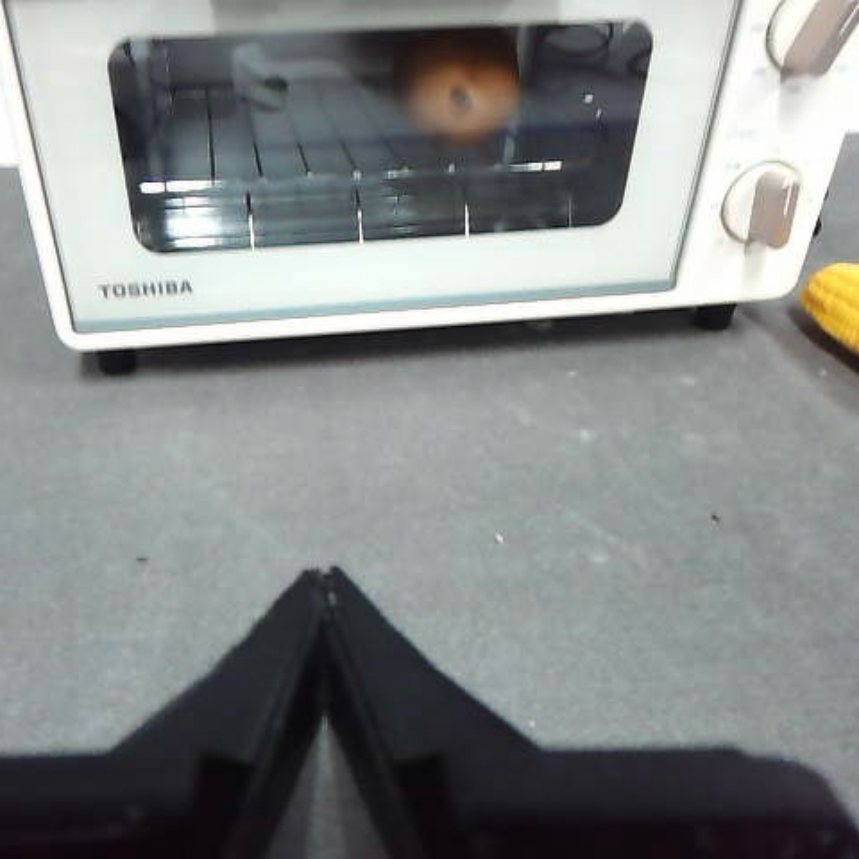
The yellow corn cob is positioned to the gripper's right.
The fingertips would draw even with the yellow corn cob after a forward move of 30.1 cm.
